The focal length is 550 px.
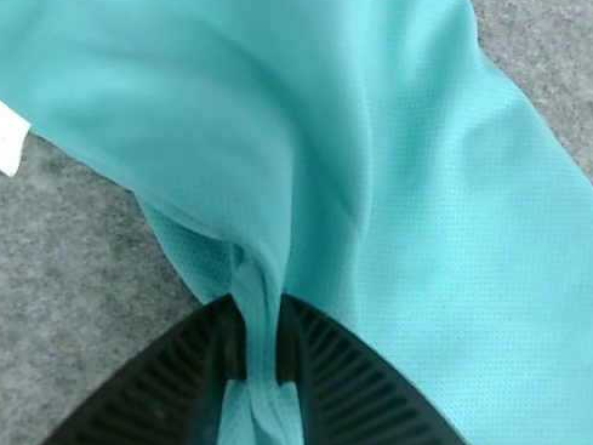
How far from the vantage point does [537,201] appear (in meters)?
0.15

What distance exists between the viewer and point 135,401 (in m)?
0.09

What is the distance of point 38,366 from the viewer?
0.15 m

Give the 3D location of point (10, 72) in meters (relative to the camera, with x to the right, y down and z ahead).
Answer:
(-0.070, -0.037, 0.136)

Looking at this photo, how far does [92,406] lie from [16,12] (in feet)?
0.33

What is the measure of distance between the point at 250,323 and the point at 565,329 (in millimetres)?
85

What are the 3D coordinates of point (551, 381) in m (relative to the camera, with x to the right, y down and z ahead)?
(0.067, 0.042, 0.145)

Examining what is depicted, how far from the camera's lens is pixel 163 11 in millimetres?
142

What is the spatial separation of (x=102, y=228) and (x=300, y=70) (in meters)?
0.07

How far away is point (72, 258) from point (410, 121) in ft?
0.33

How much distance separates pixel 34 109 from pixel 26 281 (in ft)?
0.15

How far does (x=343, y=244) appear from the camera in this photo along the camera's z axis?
0.14 meters

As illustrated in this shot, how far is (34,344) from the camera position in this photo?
14.9cm

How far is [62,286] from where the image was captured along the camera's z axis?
5.98 inches

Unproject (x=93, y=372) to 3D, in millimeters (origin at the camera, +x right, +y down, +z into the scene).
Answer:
(-54, 40, 150)

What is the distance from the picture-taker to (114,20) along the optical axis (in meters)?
0.14

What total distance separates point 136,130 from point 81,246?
39 mm

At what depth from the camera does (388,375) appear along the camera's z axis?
99 millimetres
